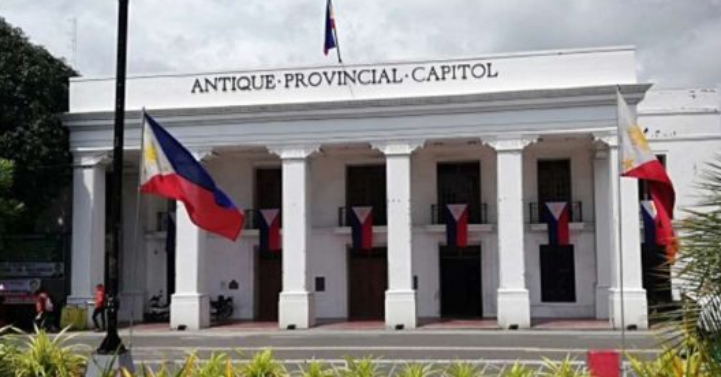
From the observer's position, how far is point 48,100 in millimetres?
25773

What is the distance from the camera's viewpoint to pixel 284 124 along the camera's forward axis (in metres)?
24.7

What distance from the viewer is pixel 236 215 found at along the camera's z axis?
11.1 m

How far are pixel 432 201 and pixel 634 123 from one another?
52.1 ft

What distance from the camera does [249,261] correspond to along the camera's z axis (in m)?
27.6

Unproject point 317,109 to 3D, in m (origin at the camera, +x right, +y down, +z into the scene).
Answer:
(-1.39, -2.55, 24.35)

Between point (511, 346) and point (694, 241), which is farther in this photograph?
point (511, 346)

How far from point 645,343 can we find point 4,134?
798 inches

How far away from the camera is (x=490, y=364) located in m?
14.0

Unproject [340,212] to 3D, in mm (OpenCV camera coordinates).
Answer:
(-723, 879, 27347)

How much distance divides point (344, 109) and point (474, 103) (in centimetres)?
418

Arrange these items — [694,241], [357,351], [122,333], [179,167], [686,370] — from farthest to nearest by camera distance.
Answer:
[122,333], [357,351], [179,167], [686,370], [694,241]

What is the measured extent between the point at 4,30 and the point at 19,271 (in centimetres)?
841

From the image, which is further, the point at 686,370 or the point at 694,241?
the point at 686,370

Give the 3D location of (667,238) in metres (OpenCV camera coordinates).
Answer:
(2.40, 0.39, 5.75)

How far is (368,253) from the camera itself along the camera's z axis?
89.8 feet

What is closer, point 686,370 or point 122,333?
point 686,370

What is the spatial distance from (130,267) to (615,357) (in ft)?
73.2

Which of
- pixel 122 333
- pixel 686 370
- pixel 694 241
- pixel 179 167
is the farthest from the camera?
pixel 122 333

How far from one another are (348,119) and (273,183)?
5.19m

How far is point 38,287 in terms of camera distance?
2666cm

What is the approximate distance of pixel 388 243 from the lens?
78.4ft

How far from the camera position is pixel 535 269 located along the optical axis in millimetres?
26173
